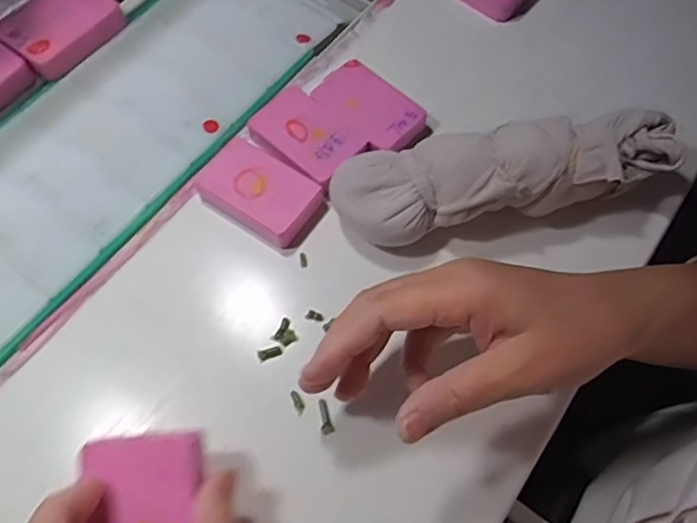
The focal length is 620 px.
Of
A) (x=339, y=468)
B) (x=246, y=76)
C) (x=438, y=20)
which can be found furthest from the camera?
(x=438, y=20)

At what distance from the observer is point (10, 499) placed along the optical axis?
0.706 metres

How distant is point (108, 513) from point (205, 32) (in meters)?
0.308

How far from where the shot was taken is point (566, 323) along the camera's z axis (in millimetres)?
258

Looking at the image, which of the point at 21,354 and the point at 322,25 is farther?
the point at 322,25

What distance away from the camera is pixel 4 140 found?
39.7 cm

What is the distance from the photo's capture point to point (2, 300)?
1.173 feet

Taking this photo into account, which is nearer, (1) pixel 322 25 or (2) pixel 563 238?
(2) pixel 563 238

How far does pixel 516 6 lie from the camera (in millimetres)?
453

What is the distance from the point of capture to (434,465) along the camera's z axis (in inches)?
13.00

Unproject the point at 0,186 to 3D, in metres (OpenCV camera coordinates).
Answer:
(-0.210, -0.045, 0.383)

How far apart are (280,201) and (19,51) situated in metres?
0.207

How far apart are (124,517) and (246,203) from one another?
17.5 cm

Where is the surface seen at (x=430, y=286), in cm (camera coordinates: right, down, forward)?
(3.6, 1.1, 27.2)

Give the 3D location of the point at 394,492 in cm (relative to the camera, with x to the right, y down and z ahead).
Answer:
(2.4, 12.0, 32.6)

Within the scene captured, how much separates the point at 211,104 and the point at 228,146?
0.140ft

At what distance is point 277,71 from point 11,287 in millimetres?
214

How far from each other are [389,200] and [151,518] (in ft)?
0.645

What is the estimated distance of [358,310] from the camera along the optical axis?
28.2 cm

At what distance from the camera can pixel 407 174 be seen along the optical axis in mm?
352

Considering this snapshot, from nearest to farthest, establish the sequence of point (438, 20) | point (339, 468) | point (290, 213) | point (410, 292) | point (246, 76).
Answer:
1. point (410, 292)
2. point (339, 468)
3. point (290, 213)
4. point (246, 76)
5. point (438, 20)

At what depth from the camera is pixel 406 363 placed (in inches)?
12.54
